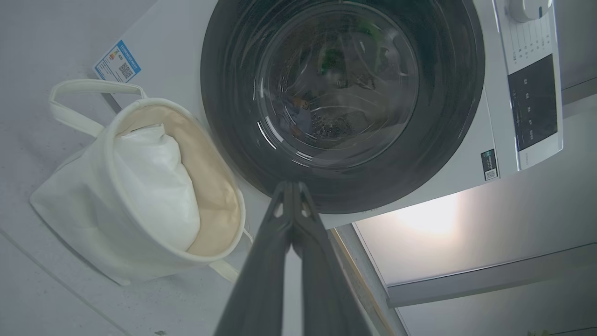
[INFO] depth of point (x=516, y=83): 36.6 cm
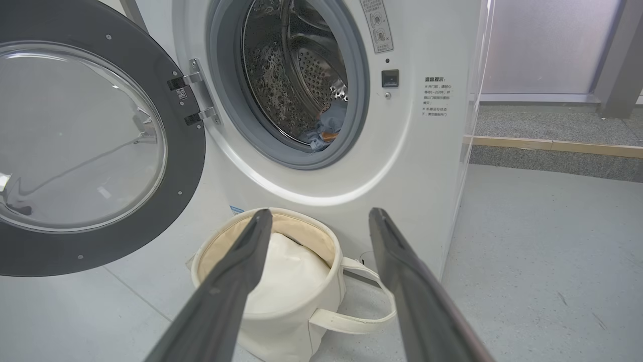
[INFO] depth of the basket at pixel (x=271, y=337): 38.2 cm
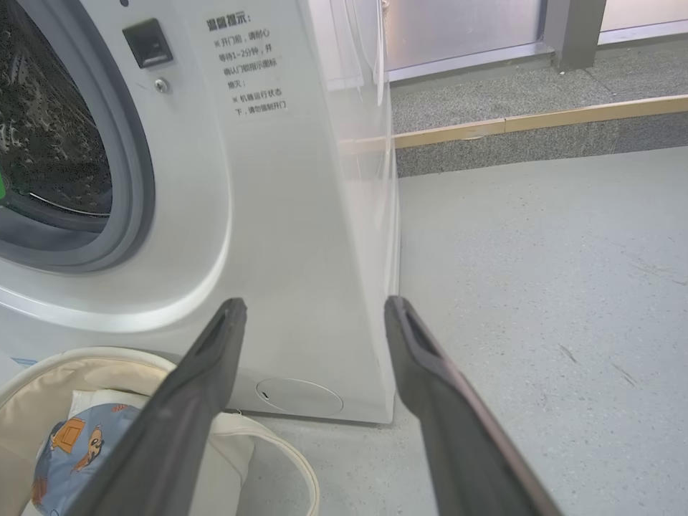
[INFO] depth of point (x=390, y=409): 42.3 cm
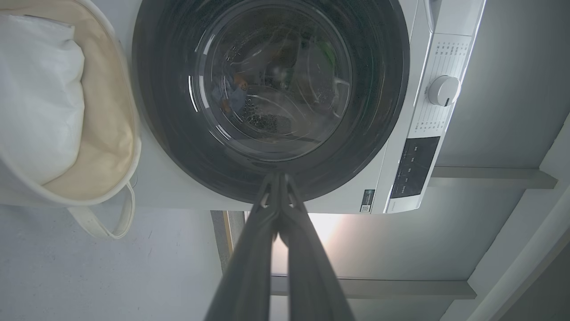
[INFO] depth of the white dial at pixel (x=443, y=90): 35.0 cm
